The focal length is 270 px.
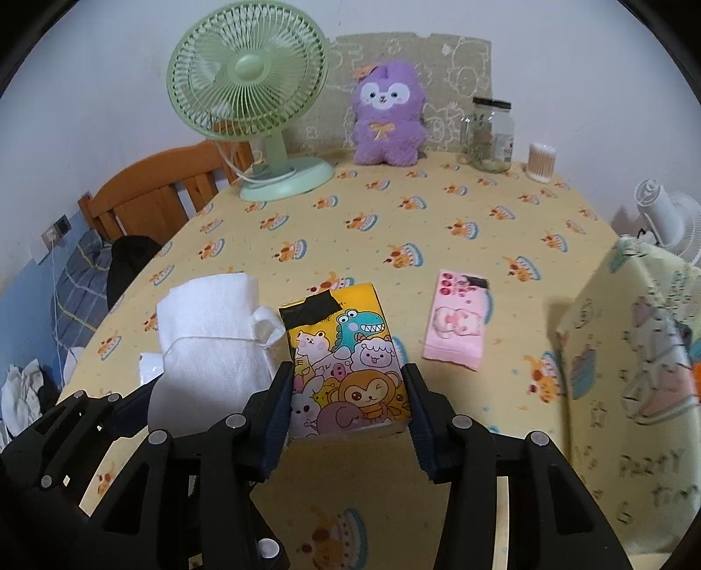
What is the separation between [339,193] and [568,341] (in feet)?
1.116

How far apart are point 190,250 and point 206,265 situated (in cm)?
6.3

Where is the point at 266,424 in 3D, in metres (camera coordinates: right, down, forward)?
(-0.026, 0.038, 0.076)

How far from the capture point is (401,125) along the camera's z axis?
1.277 ft

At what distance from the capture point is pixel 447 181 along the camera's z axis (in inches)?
14.71

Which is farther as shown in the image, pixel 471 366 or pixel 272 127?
pixel 272 127

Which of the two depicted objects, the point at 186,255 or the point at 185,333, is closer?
the point at 185,333

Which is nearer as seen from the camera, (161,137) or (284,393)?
(284,393)

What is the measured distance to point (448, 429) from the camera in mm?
73

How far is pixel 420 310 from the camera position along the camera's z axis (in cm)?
20.1

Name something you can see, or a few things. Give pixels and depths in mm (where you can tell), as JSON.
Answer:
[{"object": "yellow cartoon-animal tissue pack", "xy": [346, 360], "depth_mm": 111}, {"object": "purple plush toy", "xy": [388, 119], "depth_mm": 385}, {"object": "pink tissue pack", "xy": [458, 320], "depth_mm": 177}, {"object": "green desk fan", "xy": [250, 88], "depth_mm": 238}, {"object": "cotton swab tub", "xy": [541, 160], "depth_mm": 349}, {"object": "patterned fabric box", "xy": [631, 351]}]

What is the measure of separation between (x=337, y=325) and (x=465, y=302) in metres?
0.112

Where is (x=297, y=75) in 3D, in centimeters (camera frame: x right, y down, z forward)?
(-6.7, -29.9, 25.9)

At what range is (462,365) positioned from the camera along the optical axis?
0.537 feet

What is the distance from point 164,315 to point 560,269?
1.091 ft

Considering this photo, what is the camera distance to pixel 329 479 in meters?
0.125

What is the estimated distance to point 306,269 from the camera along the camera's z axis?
254 mm

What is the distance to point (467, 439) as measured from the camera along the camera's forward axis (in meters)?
0.066
